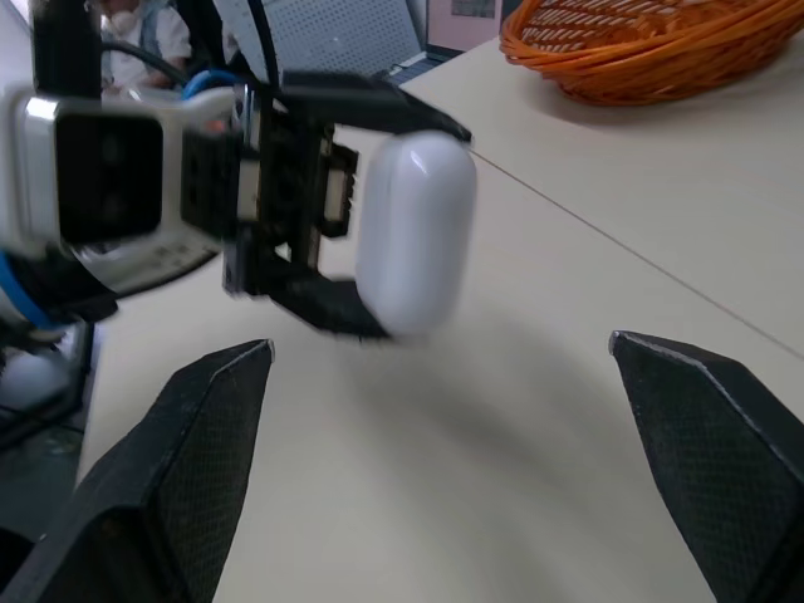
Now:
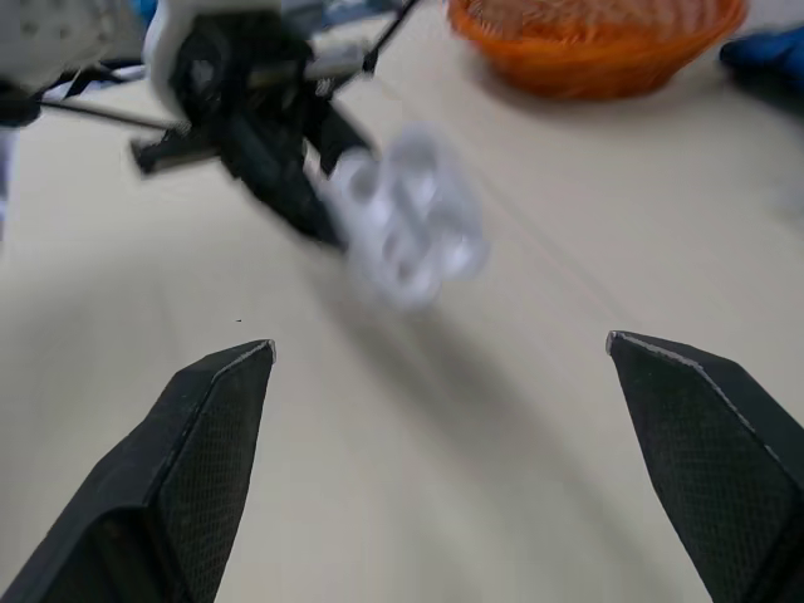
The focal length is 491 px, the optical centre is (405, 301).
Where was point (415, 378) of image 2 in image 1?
[522, 473]
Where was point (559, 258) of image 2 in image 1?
[685, 290]
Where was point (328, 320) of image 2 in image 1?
[413, 408]
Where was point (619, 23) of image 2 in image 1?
[704, 1]
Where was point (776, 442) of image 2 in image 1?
on the gripper
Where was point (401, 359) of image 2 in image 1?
[502, 449]
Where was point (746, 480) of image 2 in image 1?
on the gripper
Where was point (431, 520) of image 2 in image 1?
out of view
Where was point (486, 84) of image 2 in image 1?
[558, 107]
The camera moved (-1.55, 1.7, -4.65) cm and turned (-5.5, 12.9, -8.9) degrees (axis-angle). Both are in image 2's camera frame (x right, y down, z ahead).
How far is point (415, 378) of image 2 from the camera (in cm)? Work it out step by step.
In image 1: (522, 473)
Lens distortion: small
Corrected for the turn = (522, 473) rotated by (5.5, -12.9, 8.9) degrees = (385, 425)
Disparity in y = 425 − 378 = 47 px
Pixels from centre = 425 − 301 = 124 px
Depth = (focal length × move down − pixels from centre × move ahead) ÷ disparity = (491 × 1.7 − 124 × (-4.65)) ÷ 47 = (834.7 − (-576.6)) ÷ 47 = 1411.3 ÷ 47 = 30.0 cm
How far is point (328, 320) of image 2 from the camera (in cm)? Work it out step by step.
In image 1: (413, 408)
Lens distortion: small
Corrected for the turn = (413, 408) rotated by (5.5, -12.9, 8.9) degrees = (289, 353)
Disparity in x = 289 − 328 = -39 px
Pixels from centre = 289 − 405 = -116 px
Depth = (focal length × move right − pixels from centre × move ahead) ÷ disparity = (491 × (-1.55) − (-116) × (-4.65)) ÷ (-39) = (-761.05 − 539.4) ÷ (-39) = -1300.45 ÷ (-39) = 33.3 cm
